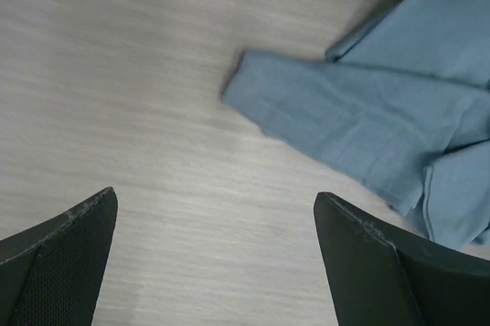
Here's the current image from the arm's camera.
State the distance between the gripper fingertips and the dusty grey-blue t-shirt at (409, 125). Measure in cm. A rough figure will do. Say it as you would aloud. Twenty-six centimetres
